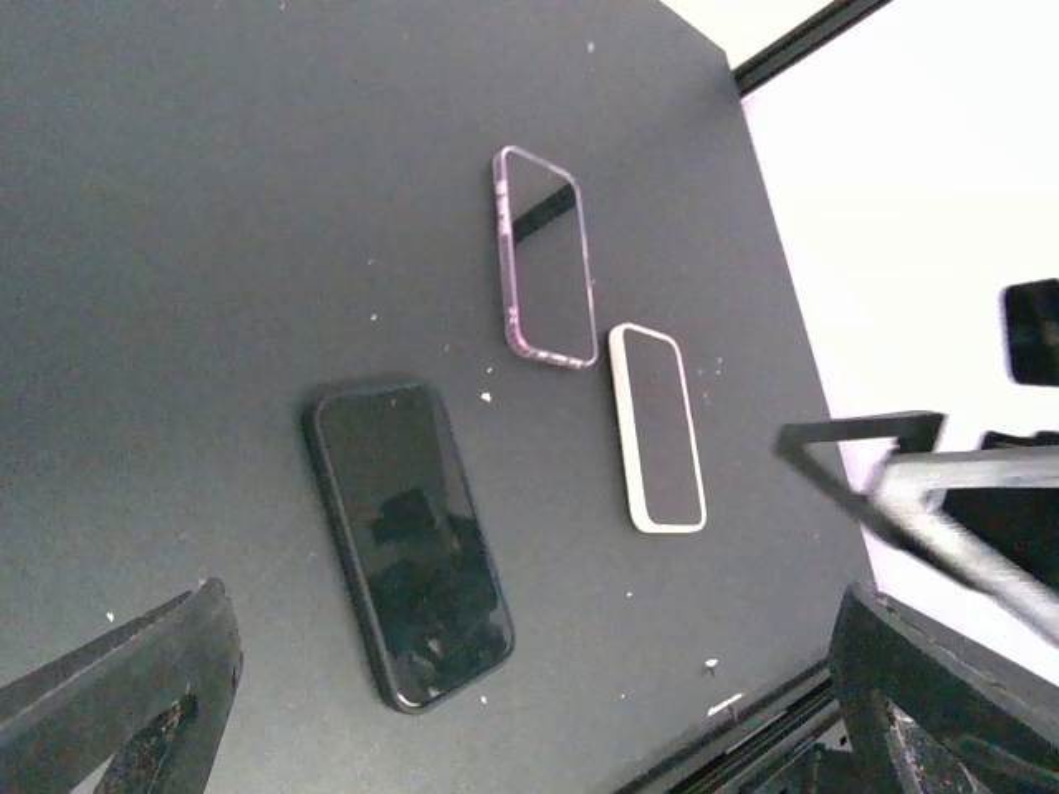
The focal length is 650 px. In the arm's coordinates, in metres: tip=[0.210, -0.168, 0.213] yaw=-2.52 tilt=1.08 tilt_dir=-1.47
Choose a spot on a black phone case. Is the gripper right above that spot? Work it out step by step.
Black phone case: pixel (384, 677)
Where the gripper would land: (148, 660)
Gap right in the picture ≈ 0.095 m
Gap up in the picture ≈ -0.003 m
Picture right, in the arm's axes = (cos(yaw), sin(yaw)) = (cos(-2.52), sin(-2.52)) = (-0.813, -0.582)
Picture up, in the arm's axes = (-sin(yaw), cos(yaw)) = (0.582, -0.813)
Move = gap right * picture right + gap up * picture up = 0.095 * (-0.813, -0.582) + (-0.003) * (0.582, -0.813) = (-0.079, -0.053) m
New position = tip + move = (0.210, -0.168) + (-0.079, -0.053) = (0.131, -0.221) m
Distance to move = sqrt((-0.079)^2 + (-0.053)^2) = 0.095 m
Lined up (within 0.02 m)? 0.095 >= 0.02, so no
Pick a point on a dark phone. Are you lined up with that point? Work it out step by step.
Dark phone: pixel (421, 574)
Where the gripper would land: (148, 660)
Gap right in the picture ≈ 0.110 m
Gap up in the picture ≈ 0.043 m
Picture right, in the arm's axes = (cos(yaw), sin(yaw)) = (cos(-2.52), sin(-2.52)) = (-0.813, -0.582)
Picture up, in the arm's axes = (-sin(yaw), cos(yaw)) = (0.582, -0.813)
Move = gap right * picture right + gap up * picture up = 0.110 * (-0.813, -0.582) + 0.043 * (0.582, -0.813) = (-0.064, -0.099) m
New position = tip + move = (0.210, -0.168) + (-0.064, -0.099) = (0.146, -0.267) m
Distance to move = sqrt((-0.064)^2 + (-0.099)^2) = 0.118 m
Lined up (within 0.02 m)? 0.118 >= 0.02, so no
